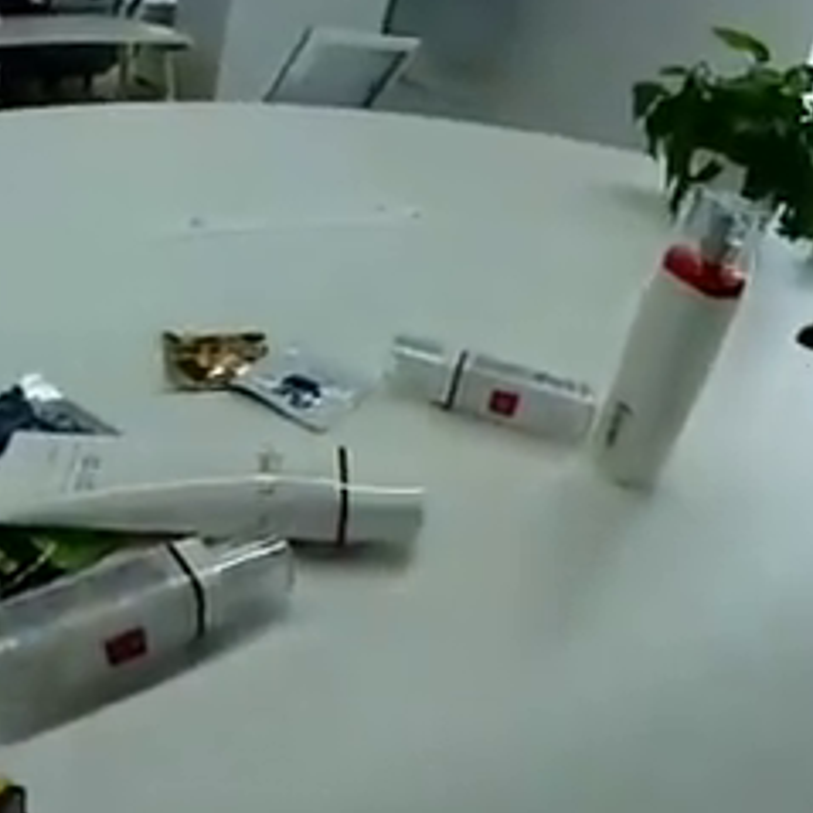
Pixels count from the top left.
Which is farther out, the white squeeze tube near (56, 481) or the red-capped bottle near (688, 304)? the red-capped bottle
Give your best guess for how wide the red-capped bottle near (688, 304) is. 4.5 centimeters
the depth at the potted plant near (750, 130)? 88.8 centimeters
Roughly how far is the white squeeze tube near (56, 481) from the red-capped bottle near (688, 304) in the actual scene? 30.5 centimeters
